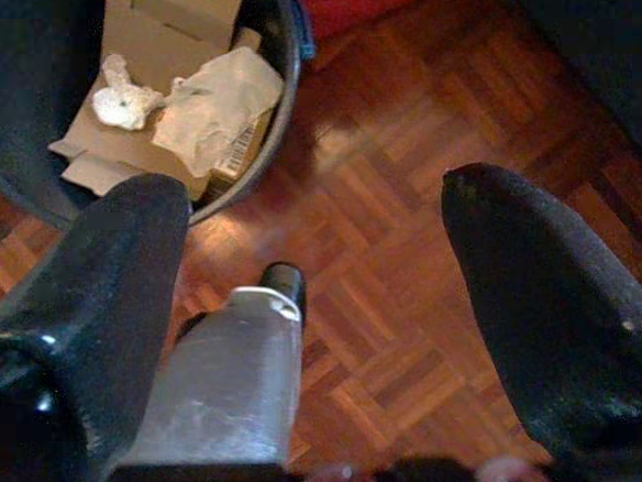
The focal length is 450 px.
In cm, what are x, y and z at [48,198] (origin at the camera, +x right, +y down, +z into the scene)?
(-24.7, -3.8, 40.2)

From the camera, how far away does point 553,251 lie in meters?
0.065

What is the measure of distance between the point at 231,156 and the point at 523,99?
41.8 centimetres

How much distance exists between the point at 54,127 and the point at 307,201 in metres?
0.319

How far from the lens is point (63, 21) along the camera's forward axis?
435 millimetres

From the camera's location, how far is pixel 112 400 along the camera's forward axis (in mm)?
63

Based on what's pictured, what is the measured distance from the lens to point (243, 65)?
0.450 m

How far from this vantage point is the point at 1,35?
0.393 m

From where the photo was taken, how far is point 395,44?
2.009ft

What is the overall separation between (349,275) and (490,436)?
0.323 metres

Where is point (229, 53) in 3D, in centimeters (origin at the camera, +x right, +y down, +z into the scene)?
(-9.3, -18.9, 44.9)

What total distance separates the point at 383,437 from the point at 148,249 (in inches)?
26.63

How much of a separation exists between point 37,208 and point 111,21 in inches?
7.99

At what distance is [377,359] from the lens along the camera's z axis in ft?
2.161

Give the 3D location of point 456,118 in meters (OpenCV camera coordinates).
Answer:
(0.188, -0.170, 0.624)

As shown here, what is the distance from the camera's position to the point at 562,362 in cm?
6.4

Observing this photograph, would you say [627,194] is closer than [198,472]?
No

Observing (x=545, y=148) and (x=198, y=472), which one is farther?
(x=545, y=148)

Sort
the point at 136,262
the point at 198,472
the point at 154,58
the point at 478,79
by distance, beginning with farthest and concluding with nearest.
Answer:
the point at 478,79, the point at 154,58, the point at 136,262, the point at 198,472

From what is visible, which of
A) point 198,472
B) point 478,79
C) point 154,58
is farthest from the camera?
point 478,79

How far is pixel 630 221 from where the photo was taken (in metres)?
0.641

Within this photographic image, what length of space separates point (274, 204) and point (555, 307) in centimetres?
58.8

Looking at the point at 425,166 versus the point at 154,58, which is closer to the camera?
the point at 154,58
